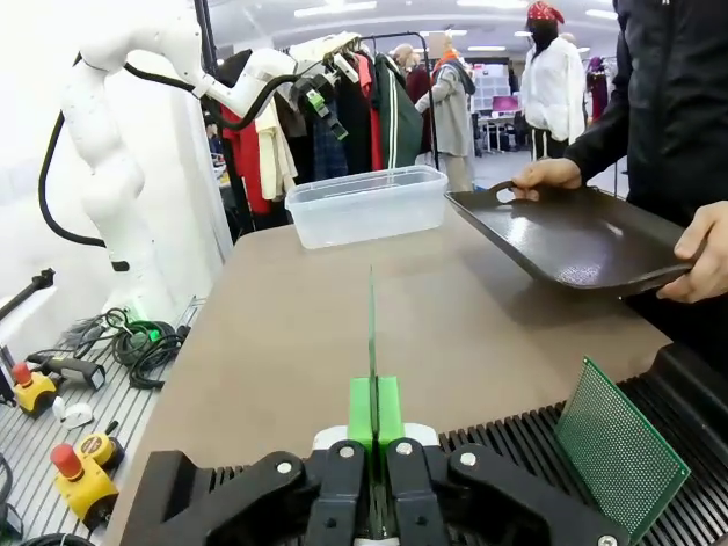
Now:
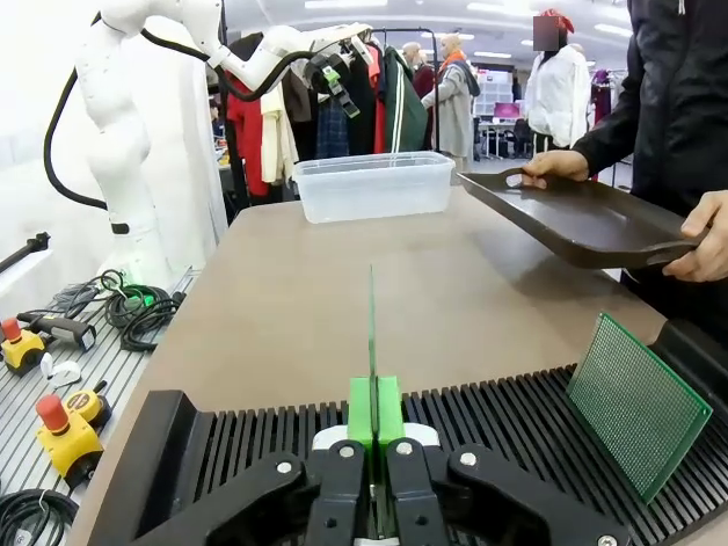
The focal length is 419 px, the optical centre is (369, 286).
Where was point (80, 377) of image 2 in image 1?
[92, 418]
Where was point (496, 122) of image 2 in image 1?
[496, 116]
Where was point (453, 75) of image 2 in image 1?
[447, 75]
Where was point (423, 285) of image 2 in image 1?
[417, 316]
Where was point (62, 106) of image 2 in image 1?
[52, 147]
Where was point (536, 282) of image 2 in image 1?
[530, 305]
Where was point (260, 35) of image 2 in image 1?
[249, 52]
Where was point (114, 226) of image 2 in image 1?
[114, 264]
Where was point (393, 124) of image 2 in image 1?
[389, 133]
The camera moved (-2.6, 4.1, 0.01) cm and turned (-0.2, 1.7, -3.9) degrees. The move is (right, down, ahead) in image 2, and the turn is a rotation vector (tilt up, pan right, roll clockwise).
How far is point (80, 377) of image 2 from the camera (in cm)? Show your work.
In image 1: (92, 418)
Lens distortion: too large to triangulate
Depth by eye ≈ 58.9 cm
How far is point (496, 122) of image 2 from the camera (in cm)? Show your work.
In image 1: (496, 116)
Lens distortion: too large to triangulate
Depth by eye ≈ 688.5 cm
